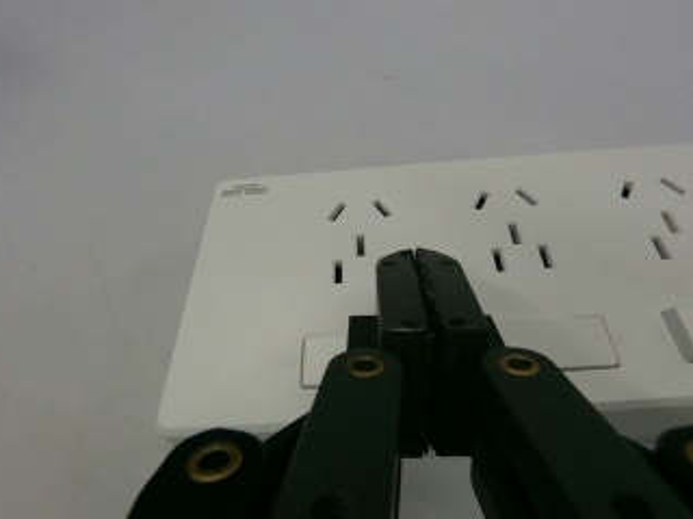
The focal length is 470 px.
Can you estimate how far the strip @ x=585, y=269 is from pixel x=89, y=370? 0.147 meters.
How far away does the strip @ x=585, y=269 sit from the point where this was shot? 0.120 meters.
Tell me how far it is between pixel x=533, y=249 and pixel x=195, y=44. 0.243 meters.
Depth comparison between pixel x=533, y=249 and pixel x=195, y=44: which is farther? Pixel x=195, y=44.
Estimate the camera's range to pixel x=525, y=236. 0.129 meters.
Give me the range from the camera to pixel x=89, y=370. 0.148 meters.
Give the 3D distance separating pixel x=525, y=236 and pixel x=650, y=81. 0.143 meters.
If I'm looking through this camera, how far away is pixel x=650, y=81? 0.209 meters.
